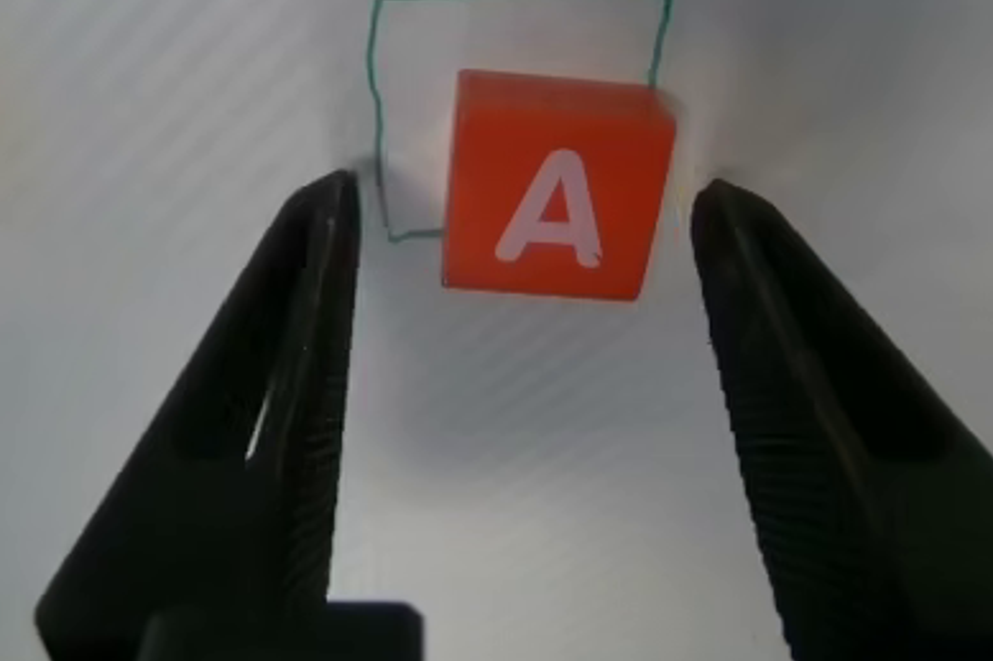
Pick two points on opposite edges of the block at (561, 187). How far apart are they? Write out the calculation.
Physical size ≈ 2.7 cm
Endpoints: (451, 177), (660, 196)
Size in the image = √((660 − 451)² + (196 − 177)²) = 210 px
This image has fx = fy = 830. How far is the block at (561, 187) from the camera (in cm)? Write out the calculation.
Depth = focal length × physical size / size in the image = 830 × 2.7 / 210 = 10.7 cm
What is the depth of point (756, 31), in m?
0.116
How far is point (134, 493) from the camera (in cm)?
7.5
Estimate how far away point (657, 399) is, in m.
0.146
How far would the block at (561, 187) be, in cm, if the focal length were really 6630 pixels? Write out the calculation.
Depth = focal length × physical size / size in the image = 6630 × 2.7 / 210 = 85.2 cm
